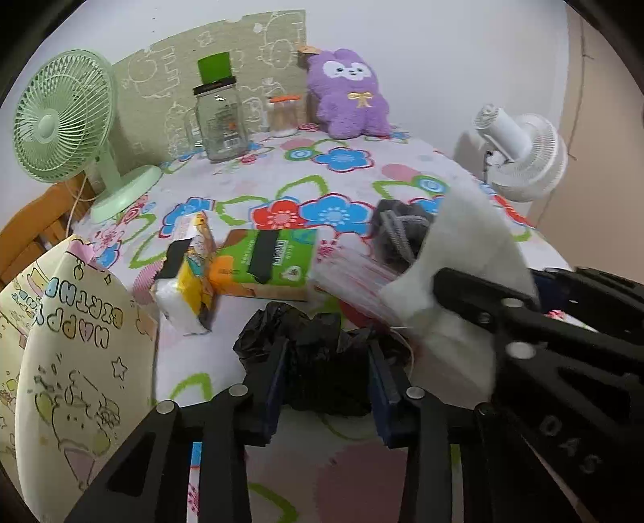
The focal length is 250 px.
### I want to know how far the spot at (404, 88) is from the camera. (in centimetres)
43.9 centimetres

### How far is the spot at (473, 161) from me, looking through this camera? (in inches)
25.3 inches

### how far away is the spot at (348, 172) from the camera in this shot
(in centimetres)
28.4 centimetres

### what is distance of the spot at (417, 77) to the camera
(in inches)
16.4 inches

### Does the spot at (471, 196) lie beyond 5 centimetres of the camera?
Yes

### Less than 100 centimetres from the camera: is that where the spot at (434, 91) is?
Yes

